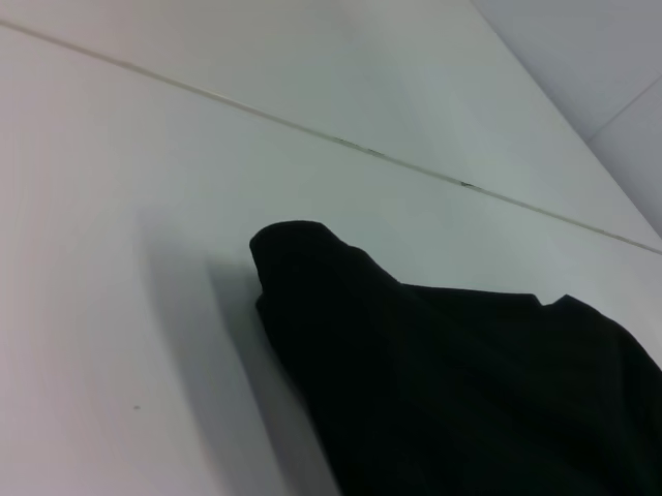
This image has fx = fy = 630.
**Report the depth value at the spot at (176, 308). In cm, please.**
23.0 cm

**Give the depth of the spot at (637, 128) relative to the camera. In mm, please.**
887 mm

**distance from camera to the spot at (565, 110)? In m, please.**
0.960 m

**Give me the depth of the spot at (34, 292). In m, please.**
0.198 m

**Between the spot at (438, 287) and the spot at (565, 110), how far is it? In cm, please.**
72.0 cm

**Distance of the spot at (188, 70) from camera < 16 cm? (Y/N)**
N

